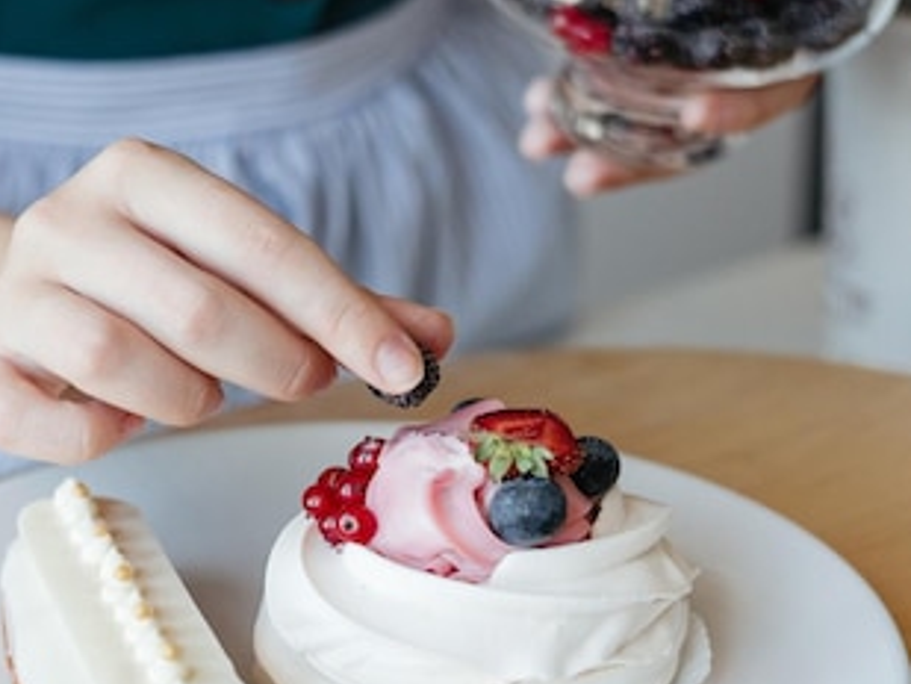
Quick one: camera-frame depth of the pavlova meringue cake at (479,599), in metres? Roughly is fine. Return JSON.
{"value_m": 0.78}
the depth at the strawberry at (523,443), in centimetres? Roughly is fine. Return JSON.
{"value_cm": 79}
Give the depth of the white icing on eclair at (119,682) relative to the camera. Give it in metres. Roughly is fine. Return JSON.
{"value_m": 0.76}
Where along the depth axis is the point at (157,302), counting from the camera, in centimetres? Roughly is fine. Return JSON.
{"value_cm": 78}
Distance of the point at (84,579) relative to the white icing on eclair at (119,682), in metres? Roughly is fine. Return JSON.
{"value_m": 0.05}
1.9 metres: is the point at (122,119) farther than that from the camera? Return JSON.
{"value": false}
